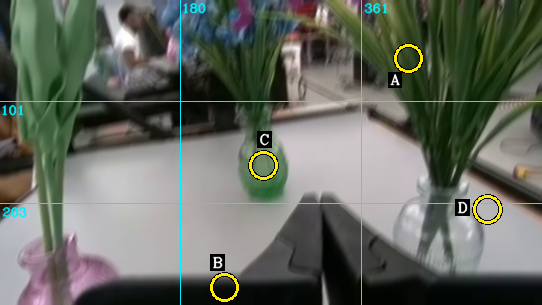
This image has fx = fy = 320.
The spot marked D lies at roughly 38.1 centimeters from the camera.
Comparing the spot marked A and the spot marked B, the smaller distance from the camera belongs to the spot marked B.
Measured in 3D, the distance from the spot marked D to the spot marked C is 29.8 centimeters.
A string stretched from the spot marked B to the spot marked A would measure 20.5 centimeters.
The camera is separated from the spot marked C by 44.8 centimeters.
